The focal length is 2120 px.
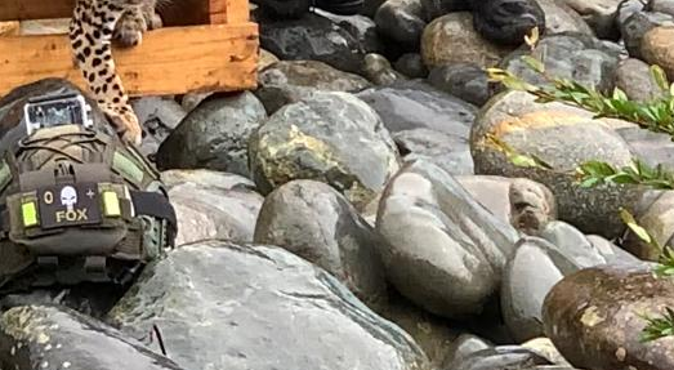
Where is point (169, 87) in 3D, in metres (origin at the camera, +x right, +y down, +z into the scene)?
(-0.48, -0.28, 6.12)

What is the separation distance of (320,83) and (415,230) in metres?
2.05

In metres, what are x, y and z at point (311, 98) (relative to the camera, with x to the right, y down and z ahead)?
(-0.07, -0.24, 5.85)

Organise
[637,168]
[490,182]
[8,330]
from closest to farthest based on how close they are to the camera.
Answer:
[637,168] < [8,330] < [490,182]

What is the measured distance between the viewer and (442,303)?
15.7ft

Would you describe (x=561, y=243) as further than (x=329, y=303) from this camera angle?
Yes

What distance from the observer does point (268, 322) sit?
405 cm

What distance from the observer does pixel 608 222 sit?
5.60m

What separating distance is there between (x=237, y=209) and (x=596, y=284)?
1250mm

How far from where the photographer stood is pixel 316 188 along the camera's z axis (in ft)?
16.2

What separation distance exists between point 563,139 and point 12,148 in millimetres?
1986

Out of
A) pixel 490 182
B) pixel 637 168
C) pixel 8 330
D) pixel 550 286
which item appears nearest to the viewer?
pixel 637 168

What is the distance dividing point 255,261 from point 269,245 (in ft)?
0.93

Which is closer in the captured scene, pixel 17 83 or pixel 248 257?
pixel 248 257

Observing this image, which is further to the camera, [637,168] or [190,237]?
[190,237]

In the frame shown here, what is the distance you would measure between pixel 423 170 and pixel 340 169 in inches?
24.1

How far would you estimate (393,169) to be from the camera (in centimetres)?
570

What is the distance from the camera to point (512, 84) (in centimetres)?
174

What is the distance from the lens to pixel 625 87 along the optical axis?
672 cm

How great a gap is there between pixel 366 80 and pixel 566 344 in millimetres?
2803

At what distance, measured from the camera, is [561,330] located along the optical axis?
14.4 feet

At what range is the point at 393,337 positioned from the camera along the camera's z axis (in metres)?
4.11

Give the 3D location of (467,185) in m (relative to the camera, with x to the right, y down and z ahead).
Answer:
(0.34, 0.00, 5.55)
